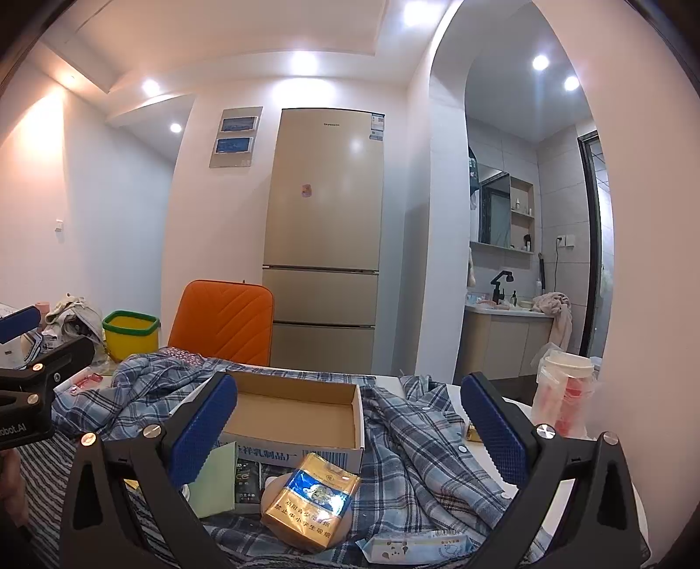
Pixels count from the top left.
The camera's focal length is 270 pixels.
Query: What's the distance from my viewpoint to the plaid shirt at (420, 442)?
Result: ~27.8 cm.
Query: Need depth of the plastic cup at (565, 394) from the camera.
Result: ~26.5 cm.
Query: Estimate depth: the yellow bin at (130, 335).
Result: ~41.8 cm.
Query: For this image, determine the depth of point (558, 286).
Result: ~157.2 cm.
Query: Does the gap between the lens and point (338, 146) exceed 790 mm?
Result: Yes.
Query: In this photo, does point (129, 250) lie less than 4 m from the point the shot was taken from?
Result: Yes.
